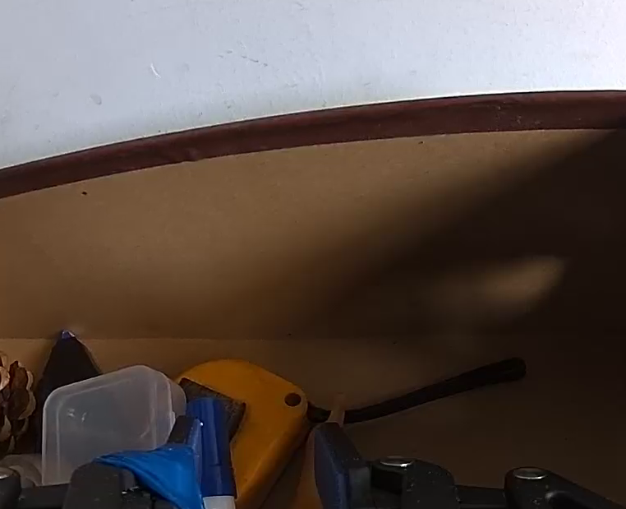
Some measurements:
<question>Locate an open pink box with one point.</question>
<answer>I can't spot any open pink box.</answer>
<question>What is the direct line distance between the spot at (405, 261) and the spot at (536, 275)? Give it in cm.</question>
<answer>Around 4.6 cm.</answer>
<question>Locate any box and estimate the distance from the camera (cm).</question>
<answer>(264, 242), 21.0 cm</answer>
